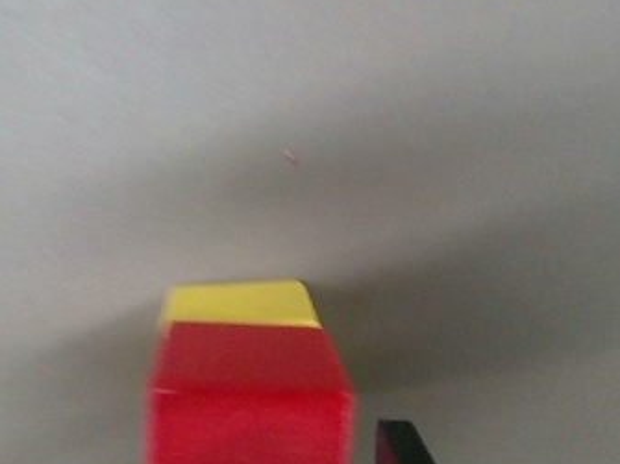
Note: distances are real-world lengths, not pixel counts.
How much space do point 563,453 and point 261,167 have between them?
16.4 centimetres

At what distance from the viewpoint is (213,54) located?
25.3cm

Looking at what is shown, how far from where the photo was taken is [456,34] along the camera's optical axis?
0.26 meters

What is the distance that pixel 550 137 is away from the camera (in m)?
0.28

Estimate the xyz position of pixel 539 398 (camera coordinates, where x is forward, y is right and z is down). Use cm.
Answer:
(29.7, 8.7, 6.3)

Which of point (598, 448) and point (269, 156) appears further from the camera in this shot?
point (598, 448)

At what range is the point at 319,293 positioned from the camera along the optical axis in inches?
10.90

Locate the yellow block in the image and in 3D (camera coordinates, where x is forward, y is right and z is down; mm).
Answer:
(241, 302), at (249, -24, 24)

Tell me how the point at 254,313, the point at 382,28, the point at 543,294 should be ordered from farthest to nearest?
the point at 543,294, the point at 382,28, the point at 254,313

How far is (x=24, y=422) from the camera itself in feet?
0.90

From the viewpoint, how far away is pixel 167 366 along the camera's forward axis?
182 millimetres

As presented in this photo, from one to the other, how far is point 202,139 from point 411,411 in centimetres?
13.2

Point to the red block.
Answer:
[247,463]

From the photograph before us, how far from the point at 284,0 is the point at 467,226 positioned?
0.11 meters

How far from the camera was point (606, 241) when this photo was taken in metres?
0.29

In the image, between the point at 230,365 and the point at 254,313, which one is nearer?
the point at 230,365

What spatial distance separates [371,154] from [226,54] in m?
0.06

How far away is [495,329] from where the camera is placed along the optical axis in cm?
28.9

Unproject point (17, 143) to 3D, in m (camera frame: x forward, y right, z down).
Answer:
(0.250, -0.107, -0.032)
